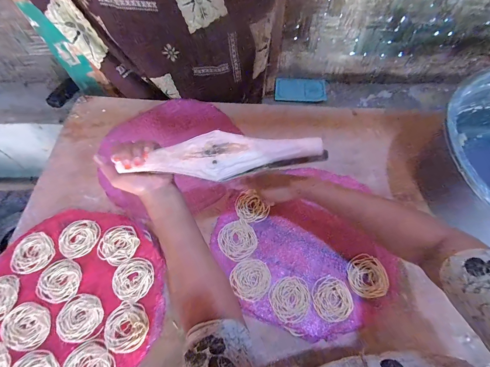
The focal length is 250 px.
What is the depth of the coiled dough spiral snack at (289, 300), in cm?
47.4
